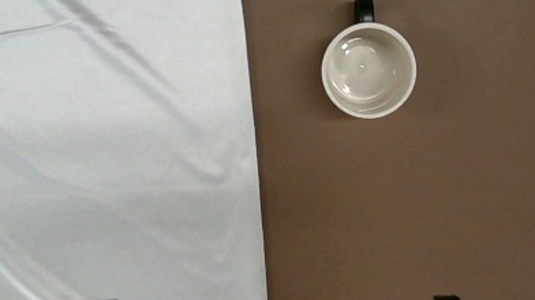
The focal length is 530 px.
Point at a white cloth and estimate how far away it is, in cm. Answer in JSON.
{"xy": [51, 124], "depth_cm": 59.3}
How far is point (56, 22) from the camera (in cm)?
58.2
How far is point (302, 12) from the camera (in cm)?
58.2
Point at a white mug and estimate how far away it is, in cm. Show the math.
Location: (367, 70)
Edge pixels: (344, 112), (393, 29)
Apparent span = sqrt((393 - 344)^2 + (112 - 29)^2) = 96 px
Actual span ≈ 9.7 cm
Depth = focal length * actual span / apparent span = 530 * 9.7 / 96 = 53.6 cm
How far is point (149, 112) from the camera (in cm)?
58.7
